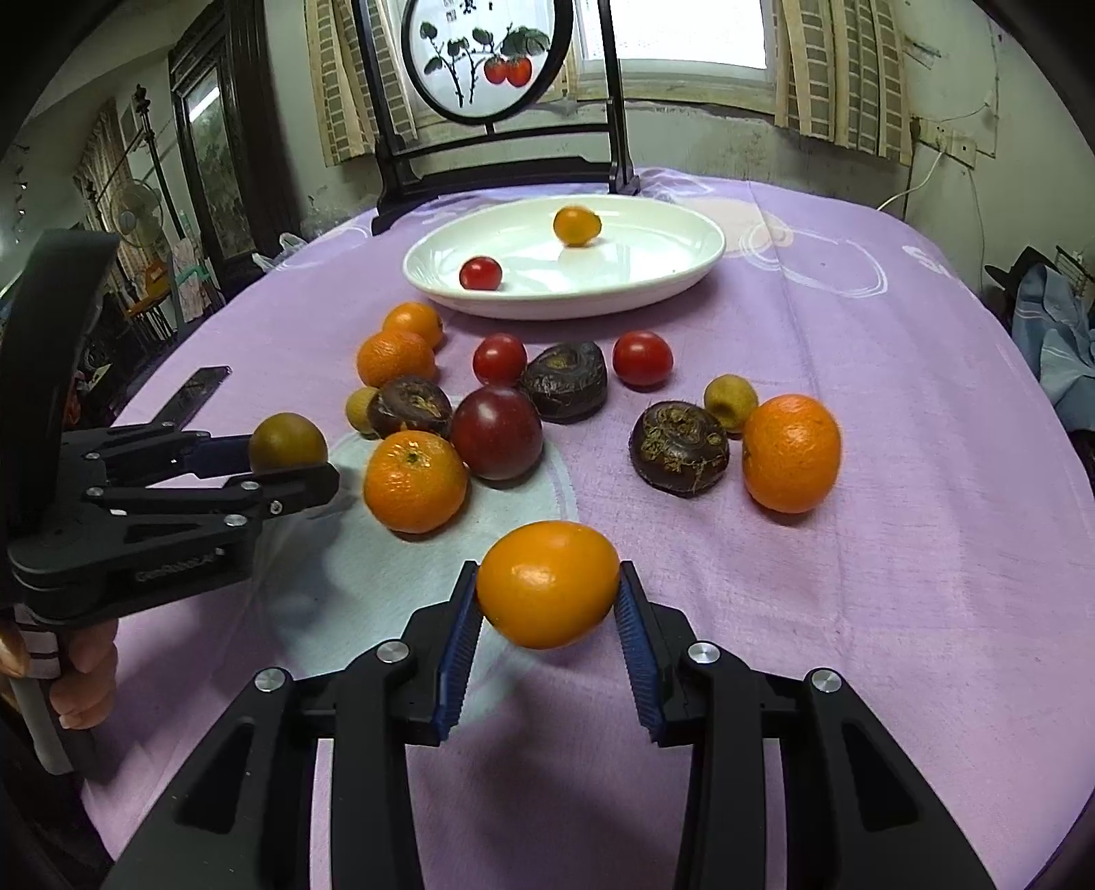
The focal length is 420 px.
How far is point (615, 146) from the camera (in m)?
0.391
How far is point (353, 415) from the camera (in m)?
0.204
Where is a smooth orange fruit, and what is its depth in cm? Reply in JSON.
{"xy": [549, 579], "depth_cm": 9.9}
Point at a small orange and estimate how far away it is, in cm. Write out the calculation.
Location: (416, 477)
Endpoints: (407, 533), (424, 432)
Apparent span = sqrt((424 - 407)**2 + (533 - 432)**2) = 102 px
Real span ~ 4.1 cm
Depth = focal length * real span / apparent span = 420 * 4.1 / 102 = 16.9 cm
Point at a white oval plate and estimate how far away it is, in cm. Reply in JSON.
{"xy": [651, 248], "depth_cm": 31.9}
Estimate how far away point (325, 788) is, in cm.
10.0
